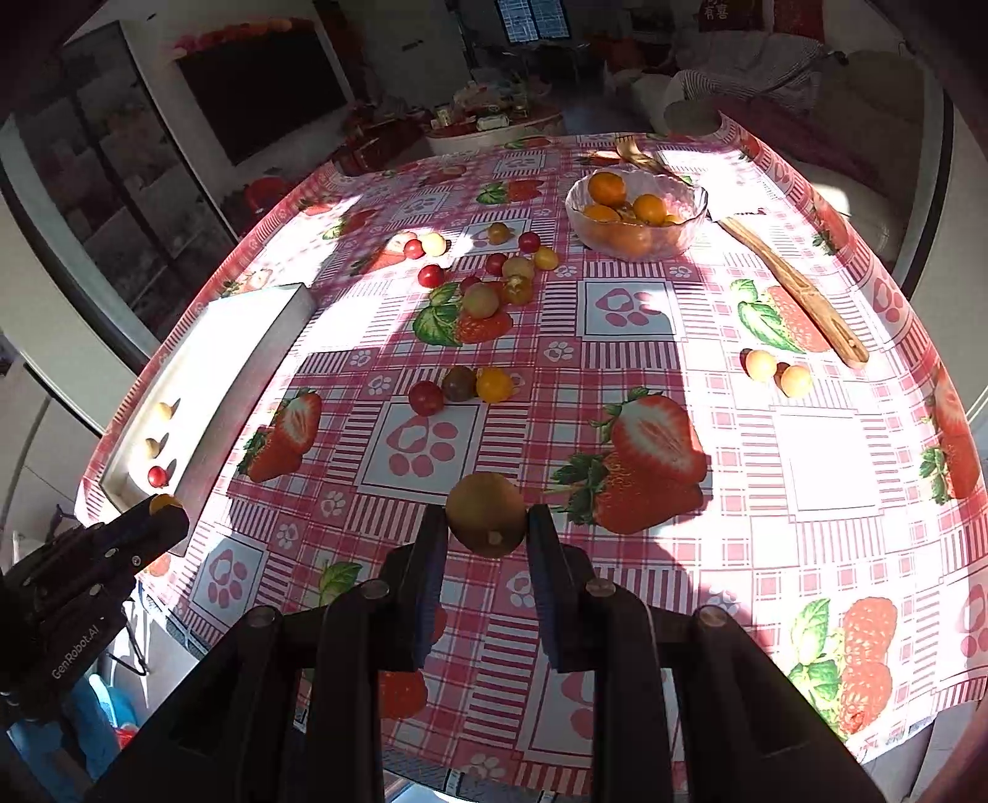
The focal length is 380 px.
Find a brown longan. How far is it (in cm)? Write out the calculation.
Pixel: (486, 512)
Endpoints: (454, 486), (521, 542)
Size in pixels = √((521 − 454)² + (542 − 486)²) = 87 px
Actual size ≈ 2.6 cm
Depth = focal length × actual size / size in pixels = 380 × 2.6 / 87 = 11.4 cm
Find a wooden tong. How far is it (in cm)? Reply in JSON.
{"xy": [797, 286], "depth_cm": 21.0}
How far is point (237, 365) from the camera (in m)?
0.339
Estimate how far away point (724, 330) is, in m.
0.217
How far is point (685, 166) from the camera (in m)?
0.379
